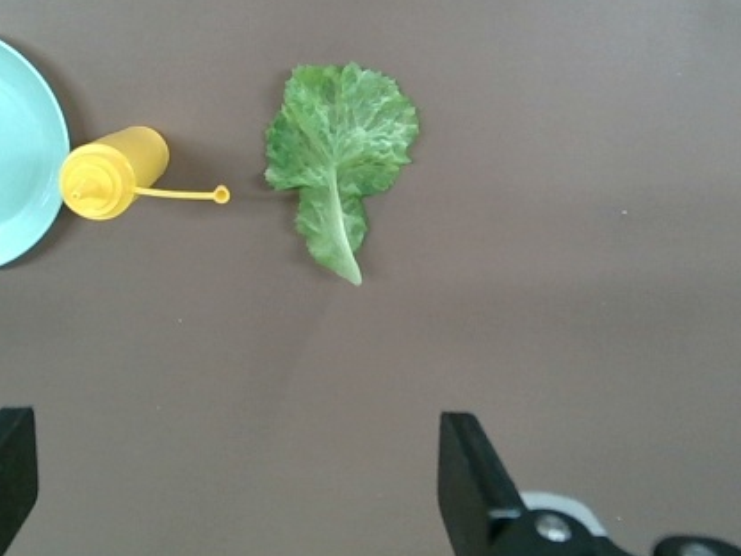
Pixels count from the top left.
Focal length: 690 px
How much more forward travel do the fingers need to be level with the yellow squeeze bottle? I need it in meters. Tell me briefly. Still 0.257 m.
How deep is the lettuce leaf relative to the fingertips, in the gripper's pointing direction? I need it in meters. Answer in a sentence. I'd say 0.385 m.
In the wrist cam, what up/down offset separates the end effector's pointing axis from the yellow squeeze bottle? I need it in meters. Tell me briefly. Should be 0.035 m up.
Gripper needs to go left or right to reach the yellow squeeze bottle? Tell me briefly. Left, that's it.
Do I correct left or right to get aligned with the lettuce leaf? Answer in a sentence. The answer is right.
